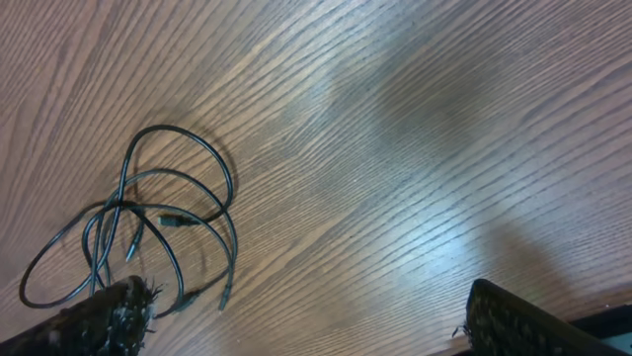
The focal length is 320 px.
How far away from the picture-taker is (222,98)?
0.28 m

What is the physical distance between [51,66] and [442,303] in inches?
17.77

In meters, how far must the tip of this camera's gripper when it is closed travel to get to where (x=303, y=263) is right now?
0.25

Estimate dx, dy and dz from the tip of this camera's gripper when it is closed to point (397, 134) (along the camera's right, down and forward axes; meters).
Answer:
(0.070, -0.069, 0.170)

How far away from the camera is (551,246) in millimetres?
274

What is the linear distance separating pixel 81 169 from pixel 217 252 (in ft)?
0.58

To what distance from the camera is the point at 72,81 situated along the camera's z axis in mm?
311

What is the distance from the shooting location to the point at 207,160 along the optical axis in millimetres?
314

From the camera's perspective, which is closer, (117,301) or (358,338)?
(117,301)

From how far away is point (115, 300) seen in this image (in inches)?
3.04

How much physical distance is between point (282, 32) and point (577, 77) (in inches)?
8.52

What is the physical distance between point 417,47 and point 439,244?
174 mm

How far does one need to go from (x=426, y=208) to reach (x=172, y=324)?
36.4 cm

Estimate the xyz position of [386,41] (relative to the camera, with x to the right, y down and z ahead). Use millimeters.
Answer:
(55, -101, 240)

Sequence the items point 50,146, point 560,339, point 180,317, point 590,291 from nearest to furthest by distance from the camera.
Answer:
1. point 560,339
2. point 590,291
3. point 50,146
4. point 180,317

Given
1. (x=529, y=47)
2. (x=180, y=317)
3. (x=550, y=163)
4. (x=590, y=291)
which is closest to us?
(x=529, y=47)

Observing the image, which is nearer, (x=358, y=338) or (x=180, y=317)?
(x=358, y=338)

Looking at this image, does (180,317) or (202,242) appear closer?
(202,242)

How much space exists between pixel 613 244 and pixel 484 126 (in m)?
0.15

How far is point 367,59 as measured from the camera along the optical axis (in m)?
0.25

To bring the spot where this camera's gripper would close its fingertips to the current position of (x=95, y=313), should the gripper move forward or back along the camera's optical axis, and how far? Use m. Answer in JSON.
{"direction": "back", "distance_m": 0.025}

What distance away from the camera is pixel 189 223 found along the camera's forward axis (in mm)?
346

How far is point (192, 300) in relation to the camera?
396 mm

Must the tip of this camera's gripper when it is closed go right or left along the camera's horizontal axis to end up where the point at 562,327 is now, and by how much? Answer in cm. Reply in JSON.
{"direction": "right", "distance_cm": 5.1}

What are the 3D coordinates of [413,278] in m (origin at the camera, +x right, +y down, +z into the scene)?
(0.099, 0.101, 0.317)

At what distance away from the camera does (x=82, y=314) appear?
0.07 metres

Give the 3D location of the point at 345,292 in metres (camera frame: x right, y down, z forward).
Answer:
(0.034, 0.124, 0.342)
